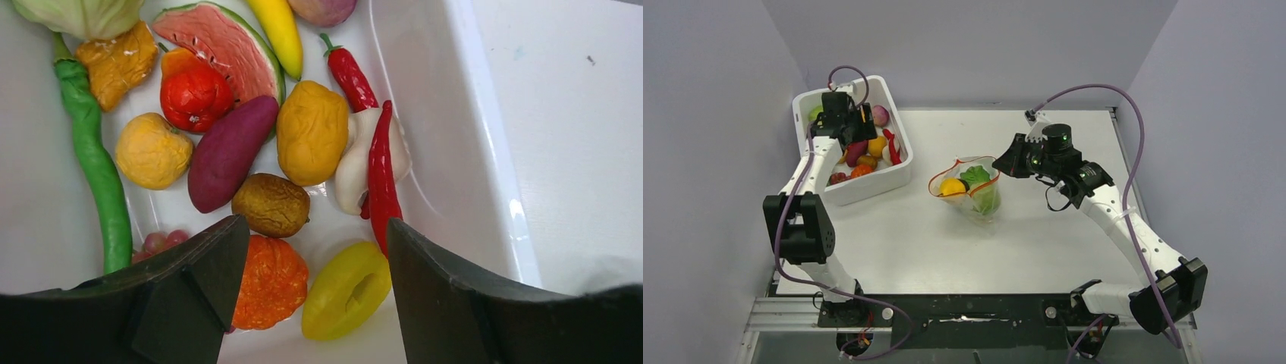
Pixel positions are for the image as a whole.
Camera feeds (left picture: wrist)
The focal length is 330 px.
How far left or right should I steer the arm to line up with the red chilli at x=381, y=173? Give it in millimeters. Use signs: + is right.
48
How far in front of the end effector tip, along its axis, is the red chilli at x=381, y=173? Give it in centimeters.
9
